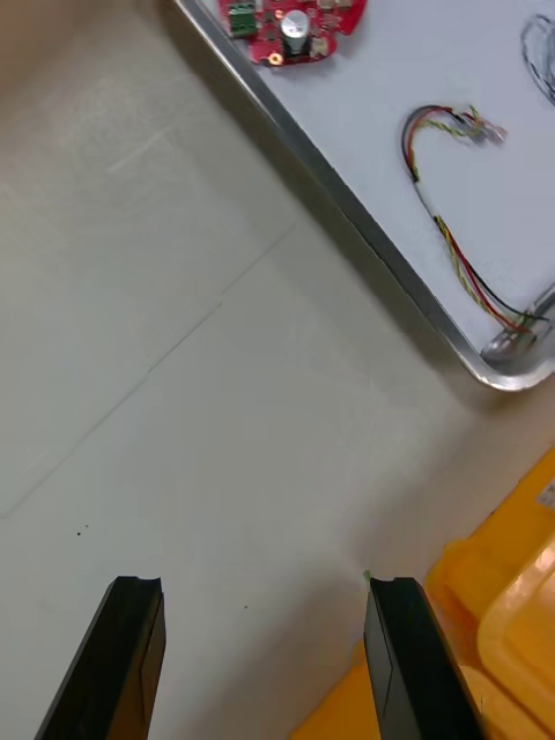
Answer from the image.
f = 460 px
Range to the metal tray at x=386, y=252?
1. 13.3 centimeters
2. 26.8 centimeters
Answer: 2
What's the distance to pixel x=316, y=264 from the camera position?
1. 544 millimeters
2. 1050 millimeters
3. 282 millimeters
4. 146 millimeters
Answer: 3
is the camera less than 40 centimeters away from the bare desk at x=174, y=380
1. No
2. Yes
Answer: 2
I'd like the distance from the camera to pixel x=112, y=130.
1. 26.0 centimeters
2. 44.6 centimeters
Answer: 1
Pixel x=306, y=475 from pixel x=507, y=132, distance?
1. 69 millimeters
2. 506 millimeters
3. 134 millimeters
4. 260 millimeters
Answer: 4
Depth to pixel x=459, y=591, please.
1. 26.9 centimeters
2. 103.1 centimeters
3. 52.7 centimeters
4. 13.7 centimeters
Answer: 1
